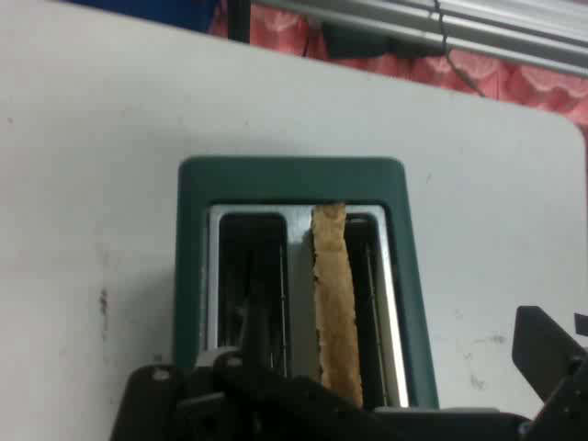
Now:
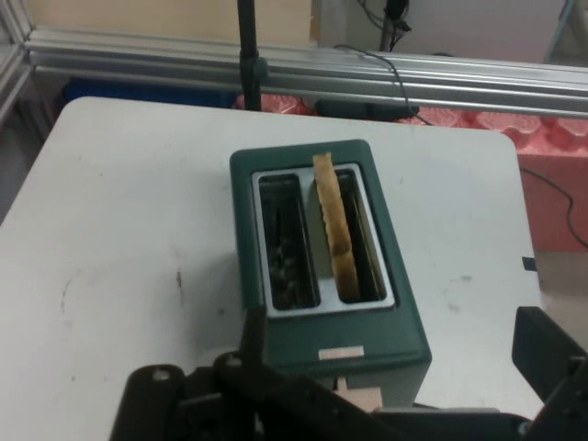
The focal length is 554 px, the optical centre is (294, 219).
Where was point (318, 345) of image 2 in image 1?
out of view
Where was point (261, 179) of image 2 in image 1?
[224, 217]
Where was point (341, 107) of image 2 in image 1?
[355, 33]
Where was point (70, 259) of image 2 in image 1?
out of view
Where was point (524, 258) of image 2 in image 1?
[580, 316]
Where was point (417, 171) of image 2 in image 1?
[451, 164]
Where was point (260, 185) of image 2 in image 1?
[222, 225]
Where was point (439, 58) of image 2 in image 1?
out of view
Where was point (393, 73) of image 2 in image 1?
[433, 3]
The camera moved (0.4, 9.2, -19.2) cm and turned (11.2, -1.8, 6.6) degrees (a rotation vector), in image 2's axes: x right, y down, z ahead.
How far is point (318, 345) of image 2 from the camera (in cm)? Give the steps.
In image 1: out of view, so can't triangulate
Depth ~ 37.5 cm
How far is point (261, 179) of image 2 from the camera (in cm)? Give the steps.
In image 1: (224, 217)
Lens distortion: small
Without the rotation = (224, 217) rotated by (-11.2, 1.8, -6.6) degrees = (247, 333)
Parallax in y = 333 - 179 = 154 px
Pixels from centre = 333 - 219 = 114 px
Depth = (focal length * move down - pixels from centre * move ahead) / parallax = (554 * 9.2 - 114 * (-19.2)) / 154 = (5096.8 - (-2188.8)) / 154 = 7285.6 / 154 = 47.3 cm
